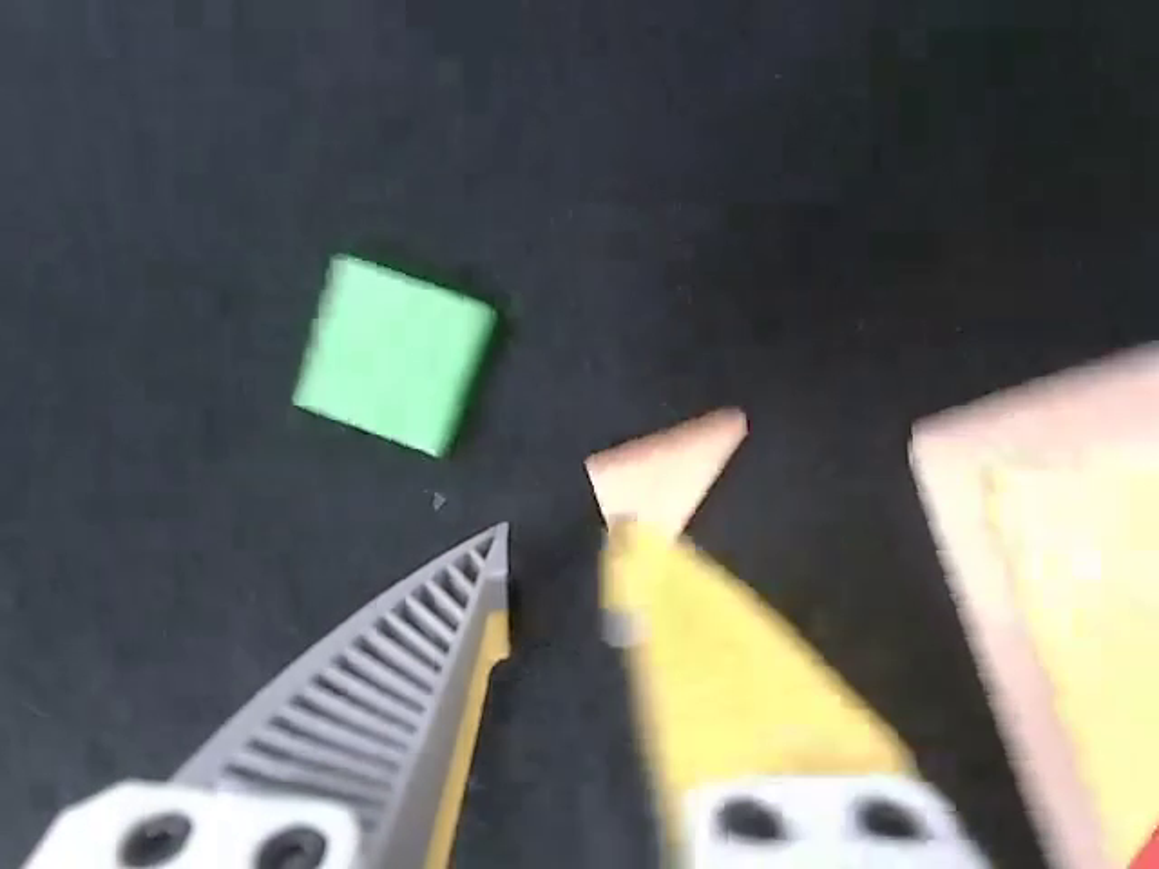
Q1. Measure the width of the tan triangle at (667, 467) from the image. [centimeters]
A1. 2.0 cm.

Q2. How long is the tan triangle at (667, 467), measured along its longest visible side (centimeters)?
A2. 2.9 cm.

Q3. Estimate how far the tan triangle at (667, 467) lies from the green square at (395, 352) in the physical scene.
a: 16.6 cm
b: 10.1 cm
c: 3.8 cm
d: 6.2 cm
A3. d

